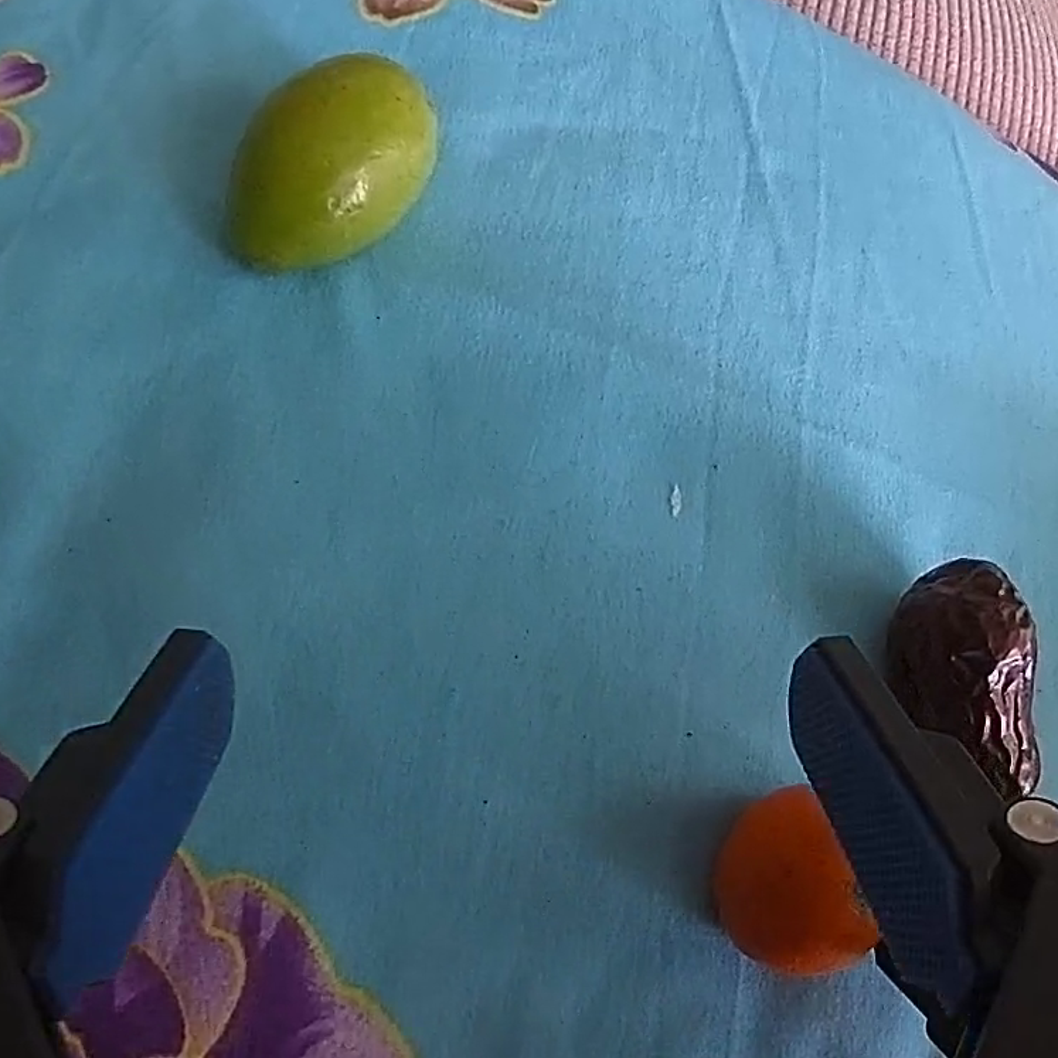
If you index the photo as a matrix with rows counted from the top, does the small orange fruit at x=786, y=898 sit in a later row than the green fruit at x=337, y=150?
yes

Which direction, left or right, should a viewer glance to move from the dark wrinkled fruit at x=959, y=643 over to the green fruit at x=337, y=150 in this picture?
left

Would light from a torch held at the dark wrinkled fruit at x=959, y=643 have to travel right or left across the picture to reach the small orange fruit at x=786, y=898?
left

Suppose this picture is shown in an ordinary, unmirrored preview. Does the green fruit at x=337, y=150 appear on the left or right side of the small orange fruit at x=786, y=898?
left

